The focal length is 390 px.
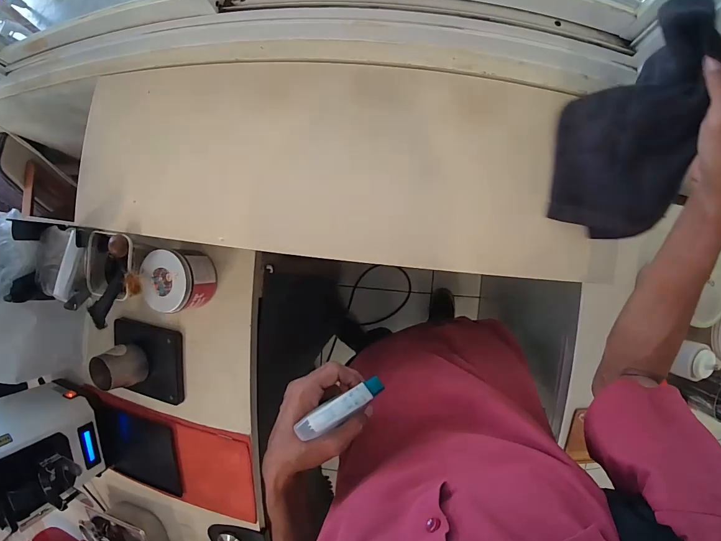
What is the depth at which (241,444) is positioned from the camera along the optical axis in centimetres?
59.8

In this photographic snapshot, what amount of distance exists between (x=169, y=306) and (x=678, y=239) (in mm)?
606

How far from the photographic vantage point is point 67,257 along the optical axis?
1.489 feet

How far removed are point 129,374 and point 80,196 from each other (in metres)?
0.289

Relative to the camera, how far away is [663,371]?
0.972ft

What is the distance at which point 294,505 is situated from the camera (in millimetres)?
358

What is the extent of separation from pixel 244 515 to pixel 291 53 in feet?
2.535

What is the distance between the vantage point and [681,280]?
252mm

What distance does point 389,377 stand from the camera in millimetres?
505

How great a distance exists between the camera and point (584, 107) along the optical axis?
327 millimetres

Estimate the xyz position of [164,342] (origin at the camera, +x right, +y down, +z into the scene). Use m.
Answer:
(-0.339, 0.128, 0.593)

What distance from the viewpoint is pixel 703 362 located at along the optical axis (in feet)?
1.259

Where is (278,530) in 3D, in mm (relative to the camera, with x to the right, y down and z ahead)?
(-100, 289, 349)

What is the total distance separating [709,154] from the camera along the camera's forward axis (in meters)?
0.179

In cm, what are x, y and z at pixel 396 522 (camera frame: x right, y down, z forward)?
(2.1, 19.4, 24.8)

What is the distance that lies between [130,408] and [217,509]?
24.7 centimetres
